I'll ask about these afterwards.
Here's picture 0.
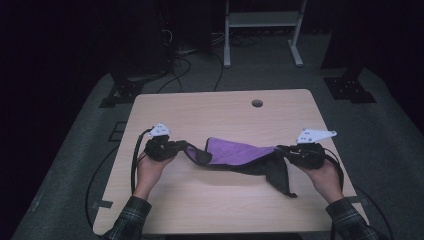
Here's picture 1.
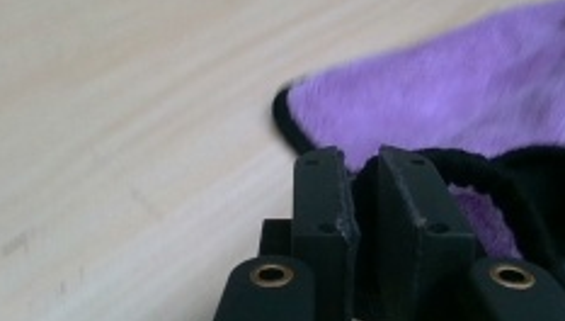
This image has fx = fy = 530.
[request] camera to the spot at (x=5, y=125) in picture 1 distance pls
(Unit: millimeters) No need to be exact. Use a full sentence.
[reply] The spot at (x=5, y=125) in picture 1 appears at a camera distance of 233mm.
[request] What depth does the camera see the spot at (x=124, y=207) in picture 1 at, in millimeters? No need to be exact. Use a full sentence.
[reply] The distance between the lens and the spot at (x=124, y=207) in picture 1 is 212mm.
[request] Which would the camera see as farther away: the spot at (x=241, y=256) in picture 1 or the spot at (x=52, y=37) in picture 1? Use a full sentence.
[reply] From the camera's viewpoint, the farther of the spot at (x=241, y=256) in picture 1 and the spot at (x=52, y=37) in picture 1 is the spot at (x=52, y=37) in picture 1.
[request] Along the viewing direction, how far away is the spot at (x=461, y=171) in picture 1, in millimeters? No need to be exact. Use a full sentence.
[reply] From the lens, the spot at (x=461, y=171) in picture 1 is about 142mm away.
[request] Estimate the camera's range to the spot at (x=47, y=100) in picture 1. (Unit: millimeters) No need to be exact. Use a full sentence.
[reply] Along the camera's viewing axis, the spot at (x=47, y=100) in picture 1 is 243mm out.
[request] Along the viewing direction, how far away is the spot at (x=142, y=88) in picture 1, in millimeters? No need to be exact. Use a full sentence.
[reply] Measured from the camera, the spot at (x=142, y=88) in picture 1 is 252mm away.
